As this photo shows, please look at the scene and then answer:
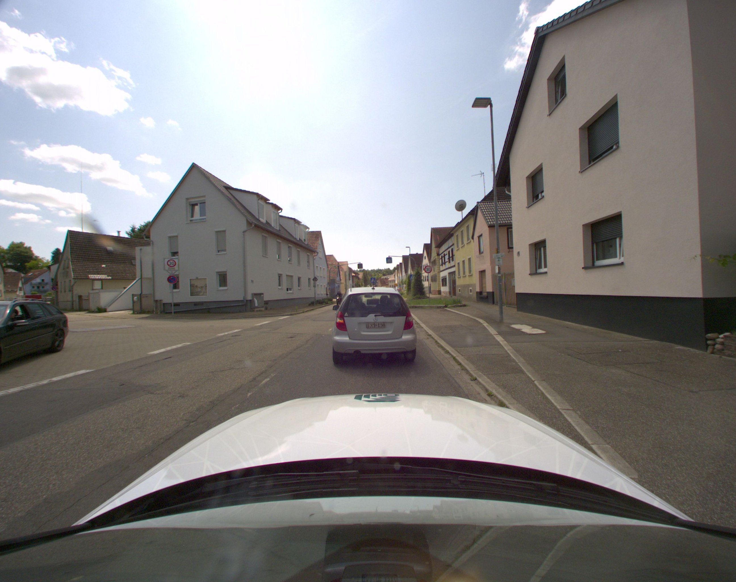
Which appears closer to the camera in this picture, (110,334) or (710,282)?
(710,282)

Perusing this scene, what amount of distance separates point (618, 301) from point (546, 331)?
176 centimetres

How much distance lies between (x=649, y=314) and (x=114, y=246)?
50498mm

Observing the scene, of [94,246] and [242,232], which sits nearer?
[242,232]

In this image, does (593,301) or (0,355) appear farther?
(593,301)

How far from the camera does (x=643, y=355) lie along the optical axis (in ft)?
16.2

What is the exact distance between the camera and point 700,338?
497 cm

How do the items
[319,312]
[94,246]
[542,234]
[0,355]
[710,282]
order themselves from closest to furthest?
[710,282], [0,355], [542,234], [319,312], [94,246]

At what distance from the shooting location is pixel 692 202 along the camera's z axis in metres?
5.04

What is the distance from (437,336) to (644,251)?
520 cm

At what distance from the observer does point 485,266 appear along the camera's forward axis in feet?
64.0

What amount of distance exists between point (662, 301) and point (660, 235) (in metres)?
1.34

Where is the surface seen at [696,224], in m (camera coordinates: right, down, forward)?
(5.89, -1.16, 5.02)

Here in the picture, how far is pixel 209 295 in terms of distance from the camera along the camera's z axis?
2065cm

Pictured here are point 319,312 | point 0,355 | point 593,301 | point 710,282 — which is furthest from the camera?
point 319,312

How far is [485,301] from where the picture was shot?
64.9 feet

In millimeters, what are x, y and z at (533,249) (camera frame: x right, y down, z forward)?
(6744, -1641, 11562)

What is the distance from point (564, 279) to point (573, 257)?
872 millimetres

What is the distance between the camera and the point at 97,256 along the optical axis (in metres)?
34.0

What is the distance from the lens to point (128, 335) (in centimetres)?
1041

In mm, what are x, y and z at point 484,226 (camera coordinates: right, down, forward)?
(7797, -4326, 19303)

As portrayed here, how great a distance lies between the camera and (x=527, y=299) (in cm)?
1203

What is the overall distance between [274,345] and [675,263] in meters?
9.25
